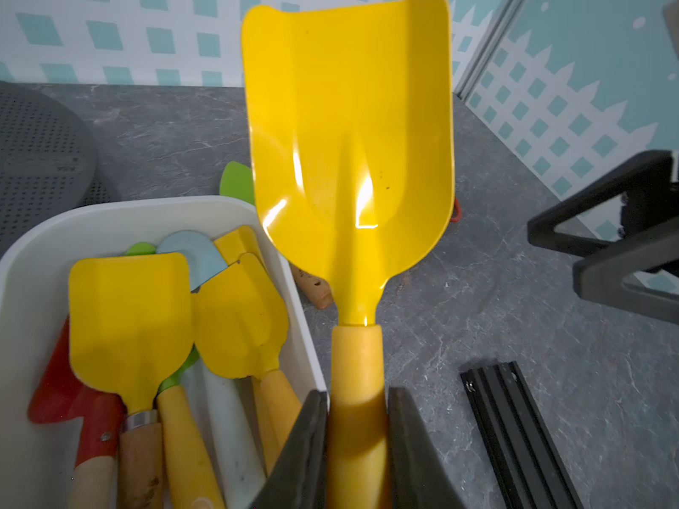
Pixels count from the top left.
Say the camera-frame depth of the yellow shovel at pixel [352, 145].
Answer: Around 0.100 m.
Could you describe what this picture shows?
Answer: A gripper holds up a yellow toy shovel over a grey surface, next to a white bin filled with more colorful shovels.
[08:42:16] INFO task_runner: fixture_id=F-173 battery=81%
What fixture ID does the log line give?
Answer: F-173
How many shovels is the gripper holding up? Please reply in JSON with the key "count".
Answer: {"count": 1}
